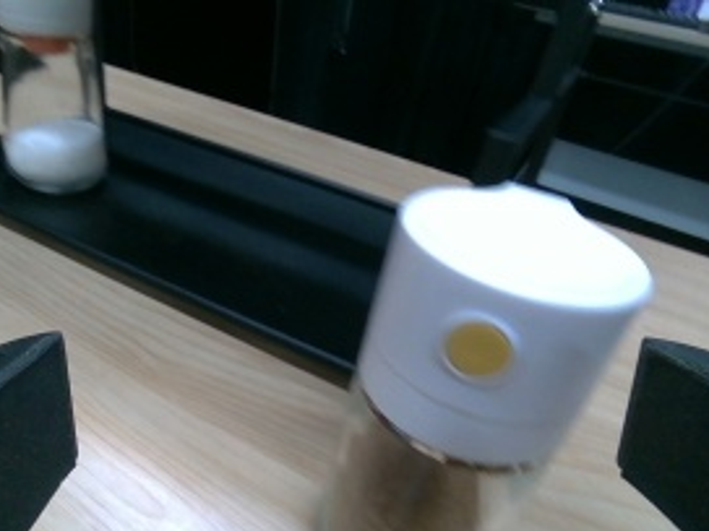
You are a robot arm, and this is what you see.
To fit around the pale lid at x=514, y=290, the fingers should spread 5.4 cm.
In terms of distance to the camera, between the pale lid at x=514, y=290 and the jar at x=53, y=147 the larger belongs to the jar.
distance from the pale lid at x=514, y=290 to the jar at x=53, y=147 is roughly 33.6 cm
